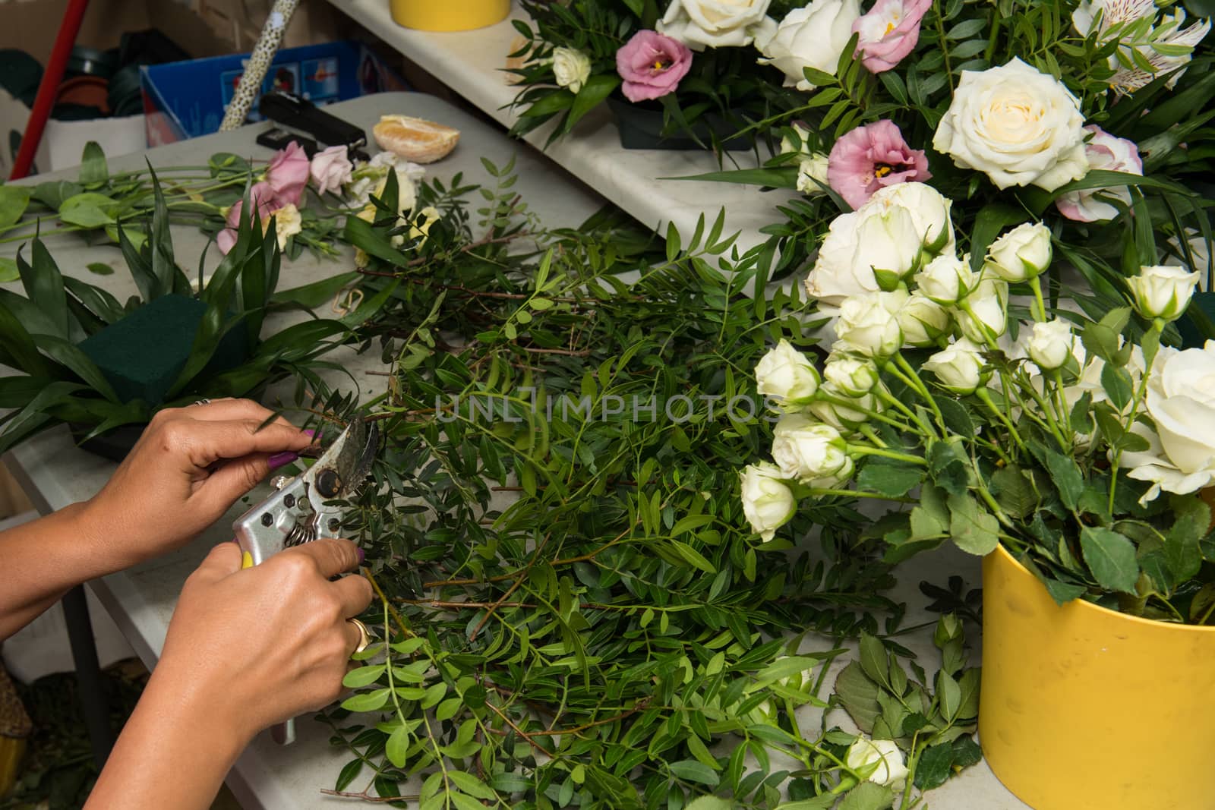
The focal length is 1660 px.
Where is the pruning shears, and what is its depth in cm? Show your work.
Location: (307, 508)
Opposite edges: (273, 736), (356, 418)
Size in the image = √((356 - 273)² + (736 - 418)²) = 329 px
Real size ≈ 19.2 cm
Distance from the camera = focal length × real size / size in the image = 1660 × 19.2 / 329 = 96.9 cm
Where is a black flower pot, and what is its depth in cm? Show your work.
Location: (650, 129)
Opposite edges: (616, 121), (750, 143)
Size in the image = √((750 - 616)² + (143 - 121)²) = 136 px
Real size ≈ 10.3 cm
Distance from the camera = focal length × real size / size in the image = 1660 × 10.3 / 136 = 125.7 cm
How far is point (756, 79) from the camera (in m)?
1.205
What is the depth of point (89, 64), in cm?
206.3
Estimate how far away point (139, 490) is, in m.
1.005
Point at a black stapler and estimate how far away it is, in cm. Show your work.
Location: (307, 127)
Opposite edges: (258, 109), (366, 145)
Size in the image = √((366 - 258)² + (145 - 109)²) = 114 px
Real size ≈ 10.1 cm
Distance from the camera = focal length × real size / size in the image = 1660 × 10.1 / 114 = 147.1 cm
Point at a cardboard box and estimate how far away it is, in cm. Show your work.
Location: (222, 74)
Opposite edges: (143, 103), (382, 64)
Size in the image = √((382 - 143)² + (103 - 64)²) = 242 px
Real size ≈ 25.4 cm
Distance from the camera = focal length × real size / size in the image = 1660 × 25.4 / 242 = 174.2 cm
